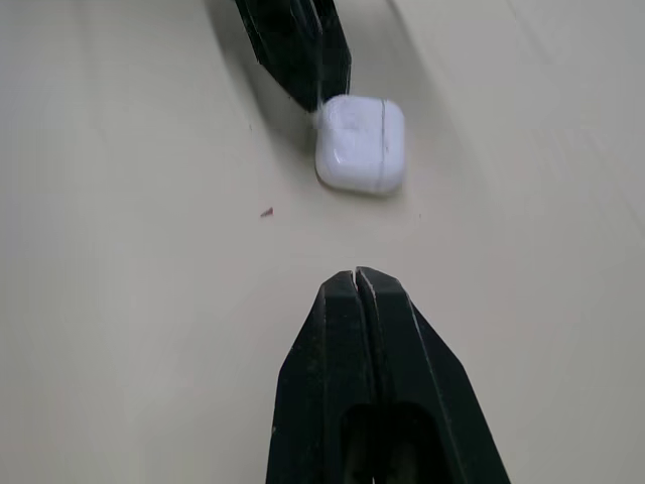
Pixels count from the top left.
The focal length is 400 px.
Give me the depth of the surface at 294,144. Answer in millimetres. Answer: Roughly 206 millimetres.
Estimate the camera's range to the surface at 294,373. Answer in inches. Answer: Roughly 2.5 inches.
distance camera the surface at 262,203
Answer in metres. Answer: Roughly 0.191 metres.
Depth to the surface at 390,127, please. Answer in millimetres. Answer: Roughly 203 millimetres.
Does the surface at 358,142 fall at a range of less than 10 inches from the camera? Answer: Yes.
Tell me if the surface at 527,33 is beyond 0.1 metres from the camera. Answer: Yes.
